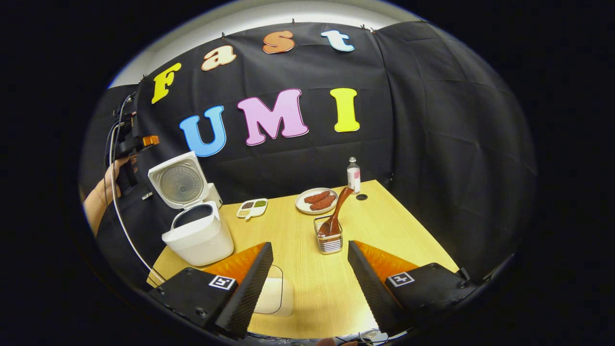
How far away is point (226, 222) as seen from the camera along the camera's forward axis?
663mm

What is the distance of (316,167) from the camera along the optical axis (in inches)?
35.59

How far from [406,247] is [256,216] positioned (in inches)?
25.18

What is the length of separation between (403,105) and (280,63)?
795 millimetres

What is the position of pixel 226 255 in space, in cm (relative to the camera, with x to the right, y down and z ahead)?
(-28.6, 30.9, 40.9)

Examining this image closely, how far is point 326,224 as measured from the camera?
0.445m

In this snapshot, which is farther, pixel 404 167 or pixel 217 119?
pixel 404 167

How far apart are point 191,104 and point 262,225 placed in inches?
35.04

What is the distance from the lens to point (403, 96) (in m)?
0.698

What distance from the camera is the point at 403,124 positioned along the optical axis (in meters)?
0.784

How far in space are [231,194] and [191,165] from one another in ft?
1.474

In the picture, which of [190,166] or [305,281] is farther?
[190,166]

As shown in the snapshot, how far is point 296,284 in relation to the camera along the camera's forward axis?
31.9cm

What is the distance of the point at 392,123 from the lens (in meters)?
0.856

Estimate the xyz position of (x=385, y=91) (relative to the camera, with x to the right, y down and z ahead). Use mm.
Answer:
(506, -642, 775)

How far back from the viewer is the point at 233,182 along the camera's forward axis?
869mm

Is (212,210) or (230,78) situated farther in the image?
(230,78)
